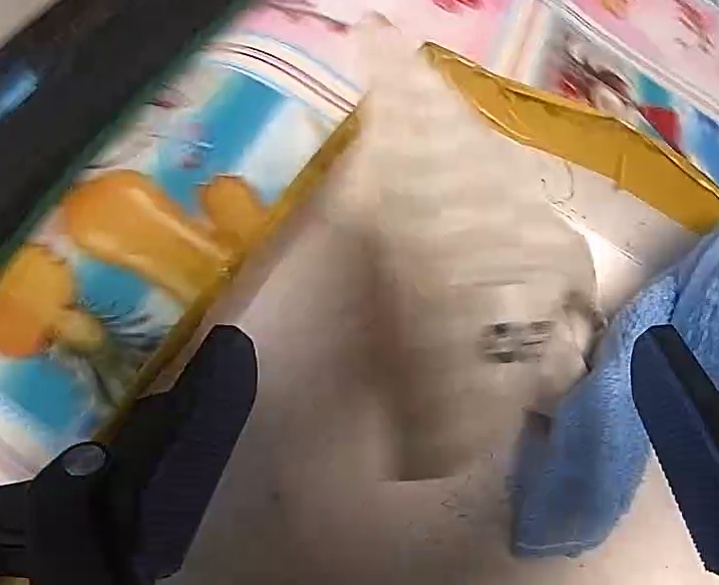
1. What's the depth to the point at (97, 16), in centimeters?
19.0 cm
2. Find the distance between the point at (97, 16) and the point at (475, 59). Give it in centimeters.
15.0 cm
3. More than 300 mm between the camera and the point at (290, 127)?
no
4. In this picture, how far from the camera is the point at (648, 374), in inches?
4.0 in
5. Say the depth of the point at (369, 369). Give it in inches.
6.4 in
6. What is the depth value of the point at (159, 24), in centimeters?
19.4 cm
